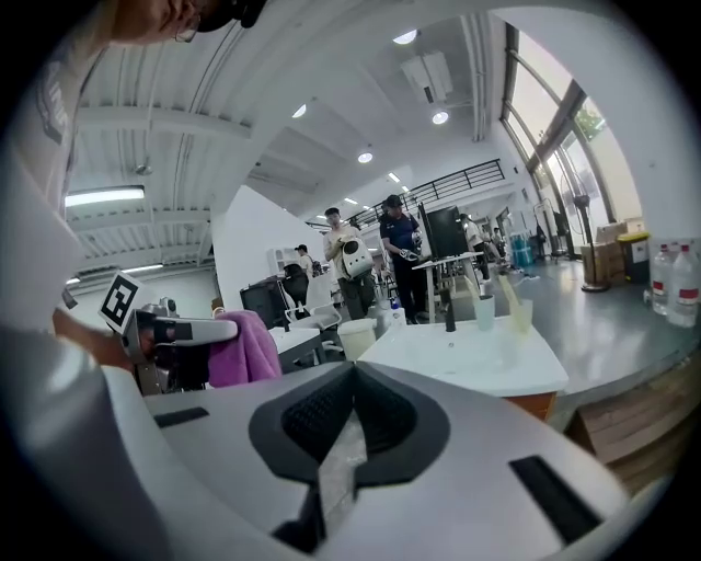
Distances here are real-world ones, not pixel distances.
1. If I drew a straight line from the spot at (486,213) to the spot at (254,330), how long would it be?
~7.17 meters.
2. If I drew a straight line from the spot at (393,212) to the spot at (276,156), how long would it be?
~5.93 meters.
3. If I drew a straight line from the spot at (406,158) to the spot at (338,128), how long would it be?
~2.77 meters.
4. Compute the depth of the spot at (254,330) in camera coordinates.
~0.20 meters.
